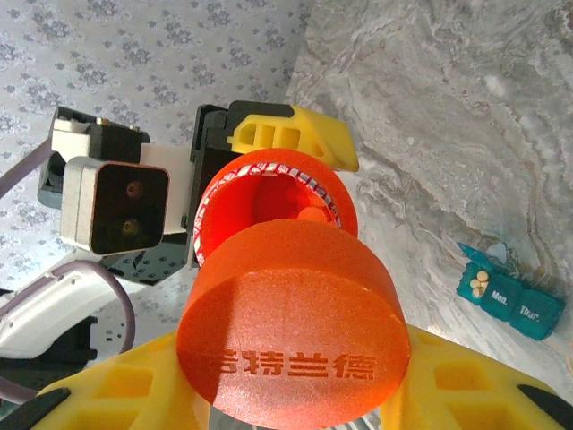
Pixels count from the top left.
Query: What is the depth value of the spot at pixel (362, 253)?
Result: 8.0 cm.
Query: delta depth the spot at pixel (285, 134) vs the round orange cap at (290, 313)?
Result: It's 9.0 cm deeper.
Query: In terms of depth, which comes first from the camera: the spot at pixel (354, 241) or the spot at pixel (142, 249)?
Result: The spot at pixel (354, 241) is nearer the lens.
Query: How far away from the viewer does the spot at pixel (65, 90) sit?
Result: Depth: 61.3 cm.
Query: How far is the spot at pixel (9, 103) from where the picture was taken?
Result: Somewhere near 58.4 cm.
